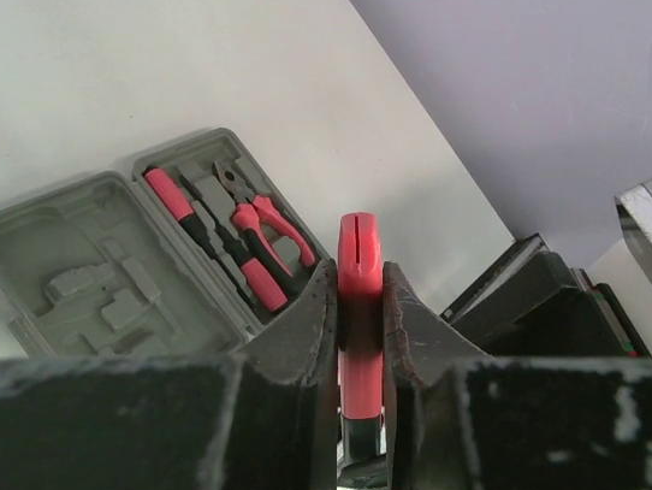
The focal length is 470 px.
Would the grey moulded plastic tray seen at (96,270) appear on the left or right if this photo were shown unmirrored?
left
After spinning the image a half circle, would the grey moulded plastic tray seen at (96,270) lie right or left of centre?
right
